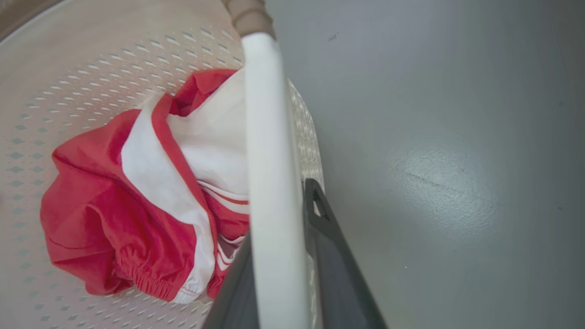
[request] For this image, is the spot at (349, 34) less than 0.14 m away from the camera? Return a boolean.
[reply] false
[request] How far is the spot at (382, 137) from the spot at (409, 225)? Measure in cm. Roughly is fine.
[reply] 8 cm
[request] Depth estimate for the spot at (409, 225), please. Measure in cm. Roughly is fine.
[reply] 20 cm
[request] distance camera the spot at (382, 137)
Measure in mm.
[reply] 201 mm
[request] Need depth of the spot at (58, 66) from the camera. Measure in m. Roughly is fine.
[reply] 0.13 m
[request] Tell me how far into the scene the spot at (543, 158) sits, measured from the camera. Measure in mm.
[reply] 173 mm
